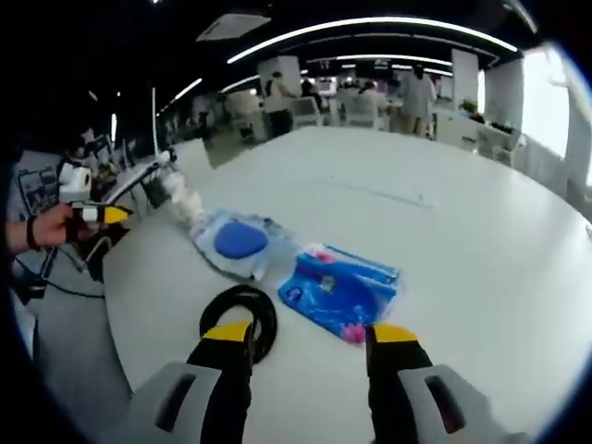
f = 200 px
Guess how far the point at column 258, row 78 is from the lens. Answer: 3087 mm.
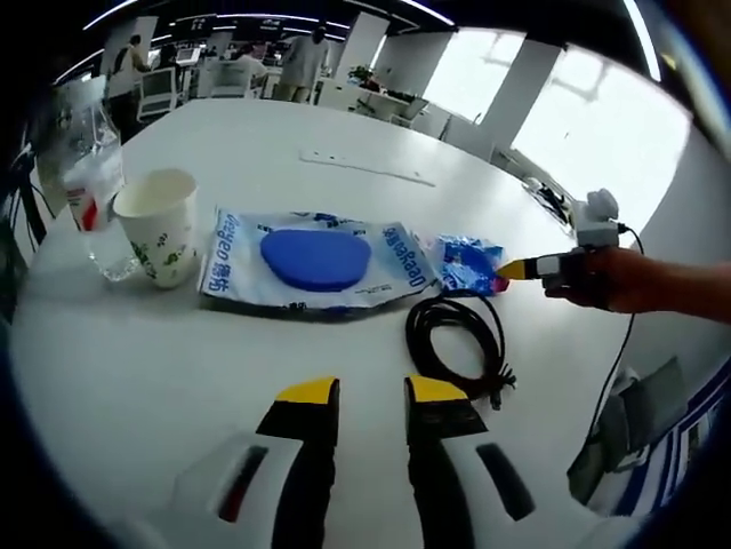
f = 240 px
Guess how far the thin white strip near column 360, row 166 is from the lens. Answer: 430 mm.
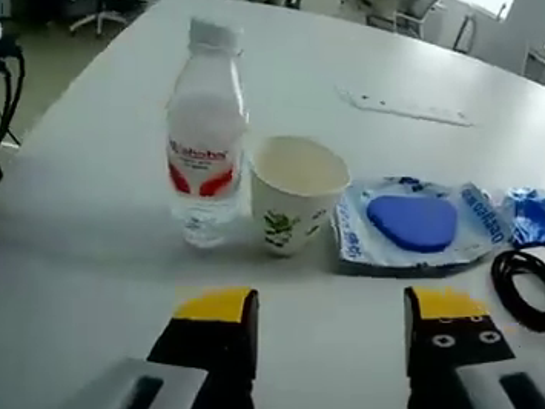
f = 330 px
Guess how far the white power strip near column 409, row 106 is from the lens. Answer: 525 mm.
